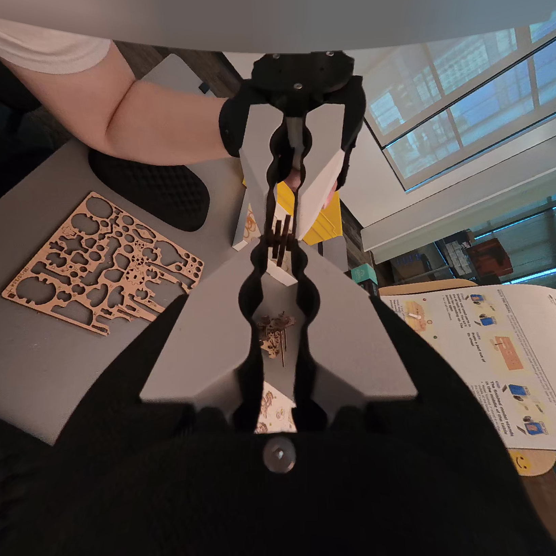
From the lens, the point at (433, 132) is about 284.1 cm away.
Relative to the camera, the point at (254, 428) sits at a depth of 41.4 cm.
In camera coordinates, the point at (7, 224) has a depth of 28.2 cm.
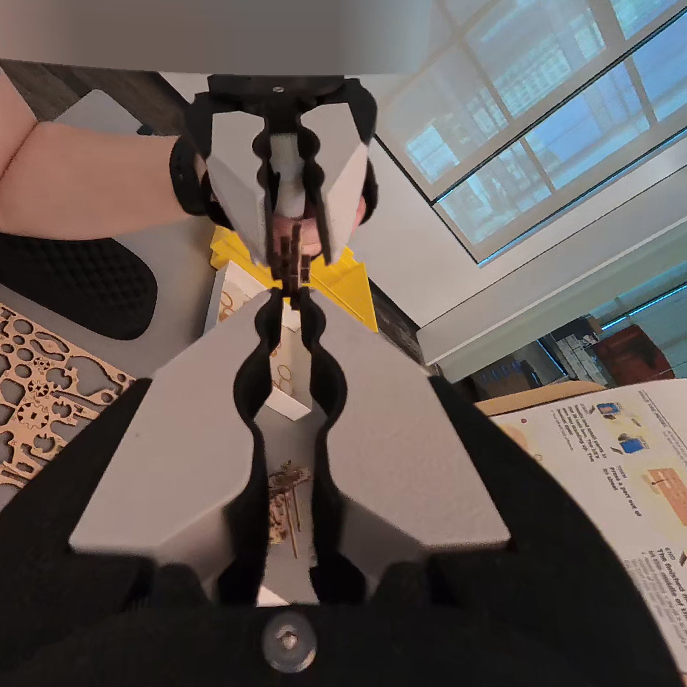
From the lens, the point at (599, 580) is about 6.5 cm away.
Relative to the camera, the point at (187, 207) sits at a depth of 33.3 cm.
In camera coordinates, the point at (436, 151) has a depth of 311.6 cm.
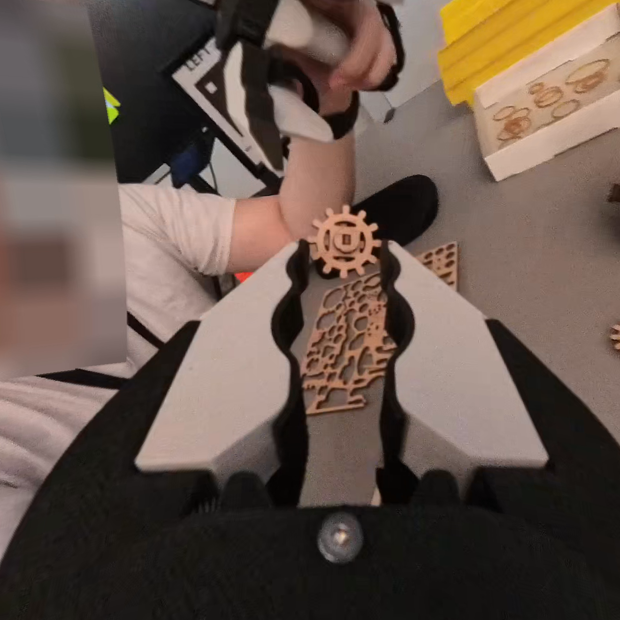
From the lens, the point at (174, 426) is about 7.4 cm away.
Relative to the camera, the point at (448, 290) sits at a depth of 10.1 cm.
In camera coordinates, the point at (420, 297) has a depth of 9.9 cm.
